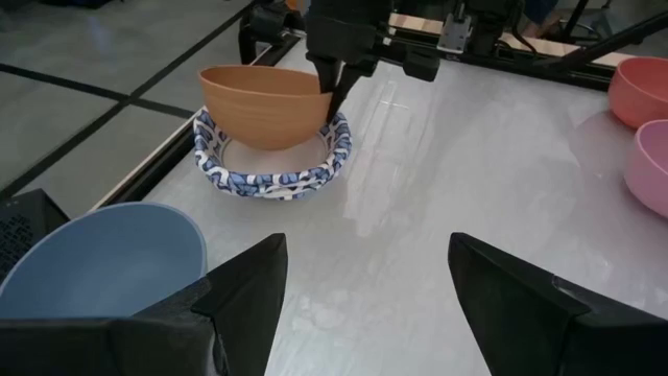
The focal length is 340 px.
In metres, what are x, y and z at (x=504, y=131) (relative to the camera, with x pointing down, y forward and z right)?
(-0.098, 0.550, 0.274)

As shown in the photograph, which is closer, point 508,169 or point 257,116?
point 257,116

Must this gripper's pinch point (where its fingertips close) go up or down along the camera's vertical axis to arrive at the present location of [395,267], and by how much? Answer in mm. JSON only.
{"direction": "down", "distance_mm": 65}

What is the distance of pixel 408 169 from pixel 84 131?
188.2cm

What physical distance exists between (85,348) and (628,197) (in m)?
0.601

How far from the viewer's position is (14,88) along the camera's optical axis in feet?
6.373

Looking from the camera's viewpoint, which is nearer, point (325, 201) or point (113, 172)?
point (325, 201)

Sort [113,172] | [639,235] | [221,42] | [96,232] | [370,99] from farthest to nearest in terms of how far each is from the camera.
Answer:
[221,42], [113,172], [370,99], [639,235], [96,232]

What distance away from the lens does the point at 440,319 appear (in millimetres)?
332

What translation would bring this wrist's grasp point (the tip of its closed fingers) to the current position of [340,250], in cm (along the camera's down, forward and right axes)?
(4.7, 27.2, -0.6)

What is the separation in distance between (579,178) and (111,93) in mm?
2314

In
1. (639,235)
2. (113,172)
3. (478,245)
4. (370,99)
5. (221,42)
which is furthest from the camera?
(221,42)

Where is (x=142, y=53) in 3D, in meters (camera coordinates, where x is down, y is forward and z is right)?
(-0.953, 2.323, -1.354)

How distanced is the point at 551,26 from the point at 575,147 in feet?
7.634

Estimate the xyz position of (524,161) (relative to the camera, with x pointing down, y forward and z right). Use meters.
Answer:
(-0.044, 0.501, 0.279)

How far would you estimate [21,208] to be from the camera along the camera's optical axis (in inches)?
27.70

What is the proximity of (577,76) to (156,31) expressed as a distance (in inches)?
112.35

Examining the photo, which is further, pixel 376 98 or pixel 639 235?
pixel 376 98

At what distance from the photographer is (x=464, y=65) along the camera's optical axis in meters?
0.701

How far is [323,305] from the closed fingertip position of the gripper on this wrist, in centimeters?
24.6

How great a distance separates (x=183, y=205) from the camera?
417 mm

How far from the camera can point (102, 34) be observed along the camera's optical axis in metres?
2.482

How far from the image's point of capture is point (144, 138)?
169.0cm

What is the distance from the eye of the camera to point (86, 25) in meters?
2.573

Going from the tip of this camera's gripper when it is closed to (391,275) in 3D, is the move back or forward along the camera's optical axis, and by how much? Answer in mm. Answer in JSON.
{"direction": "forward", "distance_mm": 253}

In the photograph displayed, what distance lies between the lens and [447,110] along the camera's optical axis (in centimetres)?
58.6

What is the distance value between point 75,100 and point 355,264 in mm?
2224
